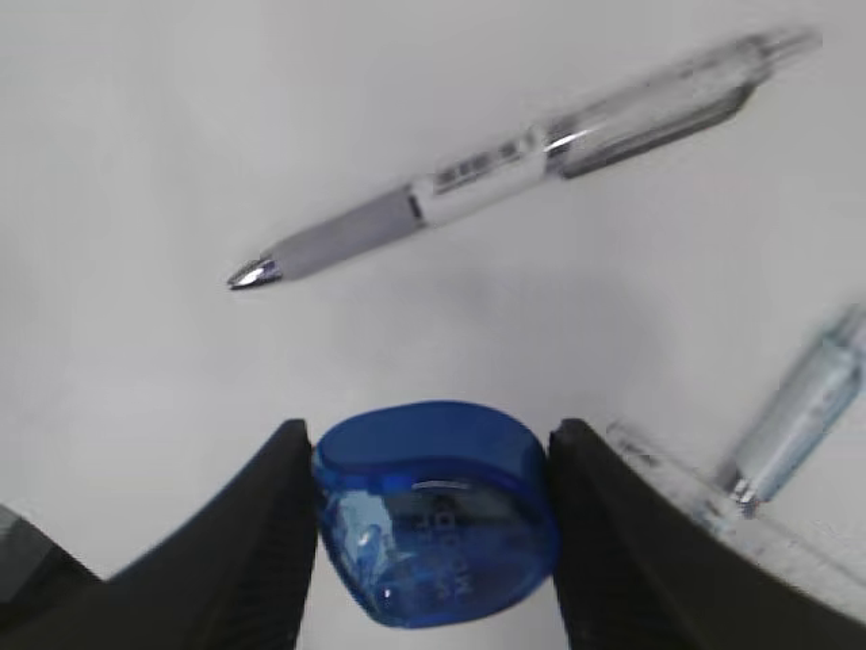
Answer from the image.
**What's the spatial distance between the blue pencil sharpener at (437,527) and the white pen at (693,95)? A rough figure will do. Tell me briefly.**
That's roughly 11 cm.

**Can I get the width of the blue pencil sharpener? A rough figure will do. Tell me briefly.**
4 cm, roughly.

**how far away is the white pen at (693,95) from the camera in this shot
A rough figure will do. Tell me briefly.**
The camera is 15 cm from the white pen at (693,95).

